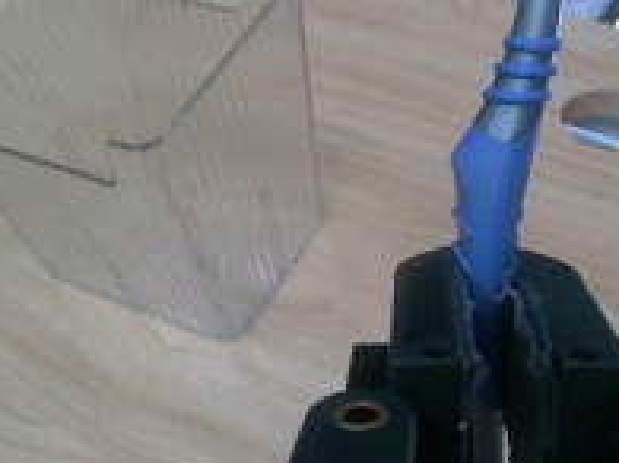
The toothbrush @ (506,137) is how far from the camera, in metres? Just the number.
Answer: 0.089
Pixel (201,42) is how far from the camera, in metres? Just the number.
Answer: 0.290
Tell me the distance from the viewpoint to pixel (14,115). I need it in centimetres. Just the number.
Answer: 28.7
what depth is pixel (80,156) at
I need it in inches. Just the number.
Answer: 12.6
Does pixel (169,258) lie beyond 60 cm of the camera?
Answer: no
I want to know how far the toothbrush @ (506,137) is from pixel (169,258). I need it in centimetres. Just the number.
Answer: 17.2
